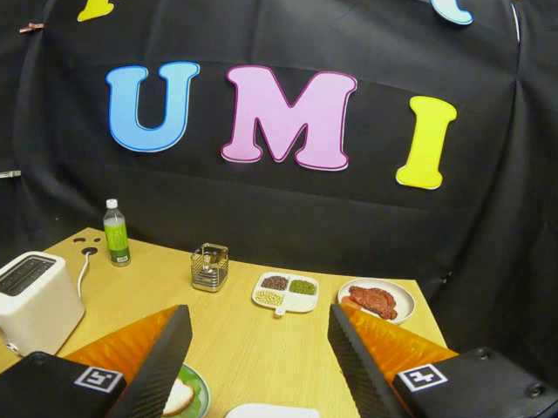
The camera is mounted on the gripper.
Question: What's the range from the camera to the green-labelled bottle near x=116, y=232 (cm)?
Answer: 66.6 cm.

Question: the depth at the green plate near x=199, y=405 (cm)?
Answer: 32.4 cm.

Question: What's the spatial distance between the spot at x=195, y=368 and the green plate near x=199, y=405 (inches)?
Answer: 3.8 in.

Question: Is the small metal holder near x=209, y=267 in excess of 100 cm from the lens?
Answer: No.

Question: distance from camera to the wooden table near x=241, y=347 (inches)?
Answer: 19.1 in.

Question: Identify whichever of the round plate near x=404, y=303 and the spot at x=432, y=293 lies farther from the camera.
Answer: The spot at x=432, y=293.

